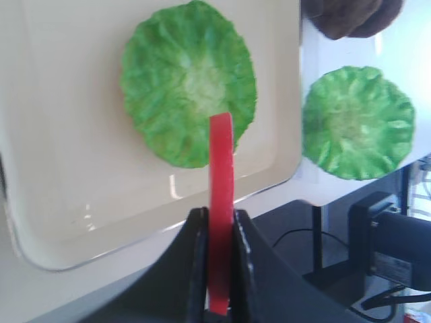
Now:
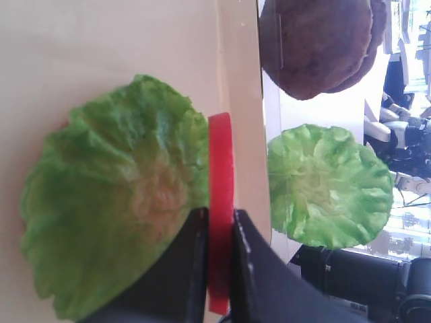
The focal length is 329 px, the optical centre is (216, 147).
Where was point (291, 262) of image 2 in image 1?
[341, 216]
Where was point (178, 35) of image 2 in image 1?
out of view
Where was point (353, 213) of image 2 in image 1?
[380, 145]
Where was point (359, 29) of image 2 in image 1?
out of view
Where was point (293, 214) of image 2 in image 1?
[329, 150]
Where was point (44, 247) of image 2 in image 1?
[131, 86]
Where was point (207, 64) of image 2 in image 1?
[255, 8]
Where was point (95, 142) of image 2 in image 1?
[164, 33]
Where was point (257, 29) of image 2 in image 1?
out of view
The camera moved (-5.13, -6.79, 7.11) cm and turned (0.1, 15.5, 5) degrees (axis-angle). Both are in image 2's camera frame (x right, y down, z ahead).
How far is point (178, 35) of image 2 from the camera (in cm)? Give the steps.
Same point in image 1: out of view, so can't triangulate
Depth ≈ 20.1 cm
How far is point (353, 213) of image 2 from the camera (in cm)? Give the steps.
Same point in image 1: (380, 145)
Lens distortion: small
Without the rotation = (380, 145) rotated by (-0.1, -15.5, -5) degrees = (279, 136)
Shift in y = 136 − 213 = -77 px
Pixels from centre = 136 − 147 = -11 px
Depth = (focal length × move down − pixels from centre × move ahead) / shift = (329 × (-6.79) − (-11) × 7.11) / (-77) = (-2233.91 − (-78.21)) / (-77) = -2155.7 / (-77) = 28.0 cm
